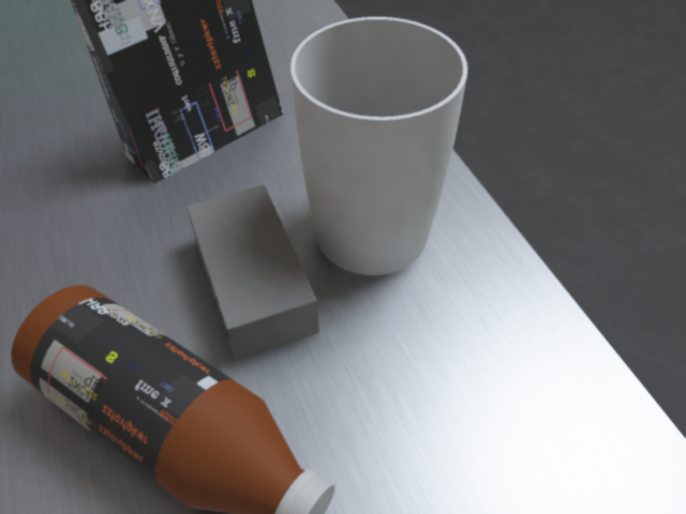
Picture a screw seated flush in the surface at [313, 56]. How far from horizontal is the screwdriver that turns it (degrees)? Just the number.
0

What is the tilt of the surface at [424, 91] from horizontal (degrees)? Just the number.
88

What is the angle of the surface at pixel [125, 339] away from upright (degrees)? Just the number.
72

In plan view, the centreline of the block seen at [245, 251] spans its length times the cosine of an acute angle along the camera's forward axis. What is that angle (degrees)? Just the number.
21

